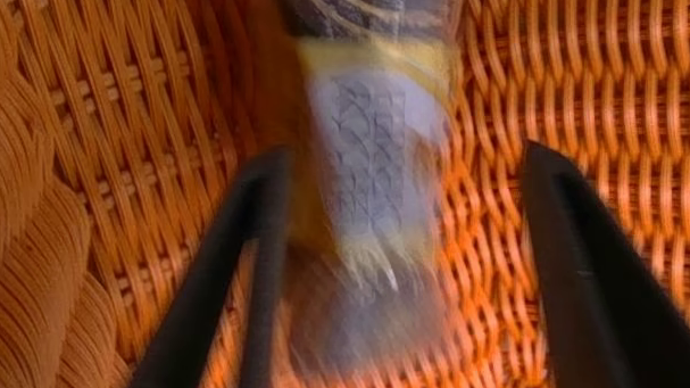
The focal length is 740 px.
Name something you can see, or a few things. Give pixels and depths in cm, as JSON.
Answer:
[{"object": "wrapped snack packet", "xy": [363, 118], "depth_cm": 14.6}]

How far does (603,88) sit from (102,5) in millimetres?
127

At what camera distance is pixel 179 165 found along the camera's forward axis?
17.9cm

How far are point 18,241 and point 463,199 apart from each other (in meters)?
0.143

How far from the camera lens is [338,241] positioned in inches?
5.97

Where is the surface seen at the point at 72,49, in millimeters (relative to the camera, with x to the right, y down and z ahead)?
(-60, -31, 160)

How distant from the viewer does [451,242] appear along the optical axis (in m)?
0.239

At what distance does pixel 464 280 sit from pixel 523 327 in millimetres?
31

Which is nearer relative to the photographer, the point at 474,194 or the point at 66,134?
the point at 66,134

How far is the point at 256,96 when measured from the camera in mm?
186

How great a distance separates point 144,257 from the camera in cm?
18.0

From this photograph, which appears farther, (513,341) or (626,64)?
(513,341)

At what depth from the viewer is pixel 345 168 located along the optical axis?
0.148 meters

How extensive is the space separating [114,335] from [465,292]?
122 millimetres

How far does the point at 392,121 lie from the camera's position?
0.147 metres

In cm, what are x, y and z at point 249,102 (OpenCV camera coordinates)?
(-2.4, -2.3, 18.6)

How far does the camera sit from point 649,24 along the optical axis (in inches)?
7.19

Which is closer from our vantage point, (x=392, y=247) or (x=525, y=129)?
(x=392, y=247)
